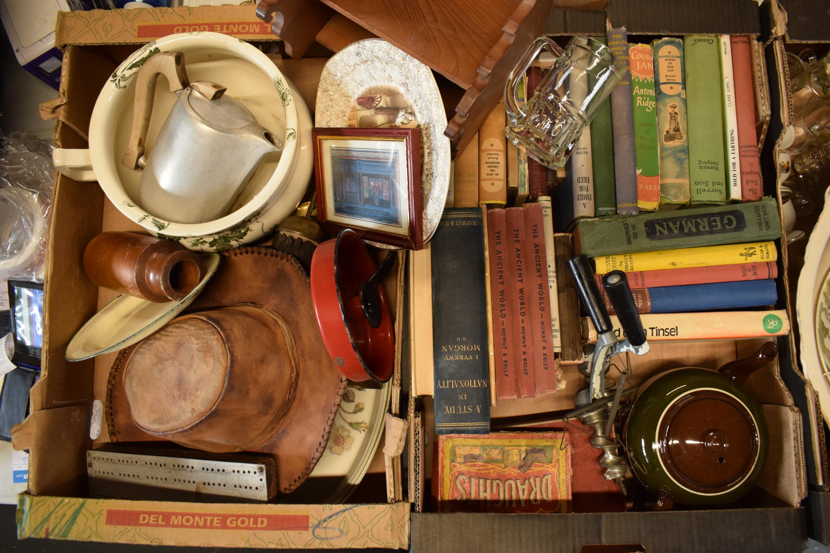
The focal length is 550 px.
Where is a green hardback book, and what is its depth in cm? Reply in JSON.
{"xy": [679, 229], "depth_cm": 54.6}
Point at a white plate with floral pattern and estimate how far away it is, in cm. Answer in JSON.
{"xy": [387, 105], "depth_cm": 53.6}
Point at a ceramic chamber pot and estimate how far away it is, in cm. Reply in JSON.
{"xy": [245, 90], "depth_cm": 57.2}
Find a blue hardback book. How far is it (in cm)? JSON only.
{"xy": [460, 323], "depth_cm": 53.2}
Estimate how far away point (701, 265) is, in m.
0.555
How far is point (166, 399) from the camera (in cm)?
45.9
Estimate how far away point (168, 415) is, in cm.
45.7
